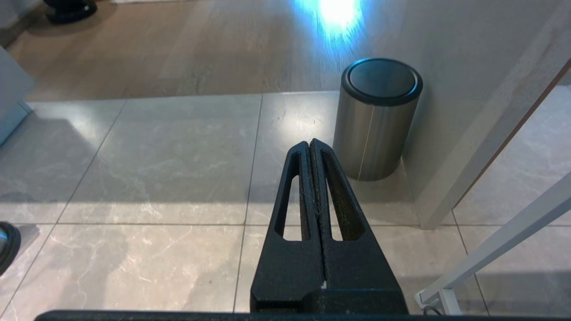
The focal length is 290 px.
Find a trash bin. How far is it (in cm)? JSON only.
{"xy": [381, 81], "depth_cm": 71.9}
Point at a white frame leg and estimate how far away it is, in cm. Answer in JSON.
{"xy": [550, 205], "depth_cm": 30.1}
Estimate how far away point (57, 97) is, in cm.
124.3
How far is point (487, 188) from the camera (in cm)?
83.5
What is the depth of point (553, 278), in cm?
68.3
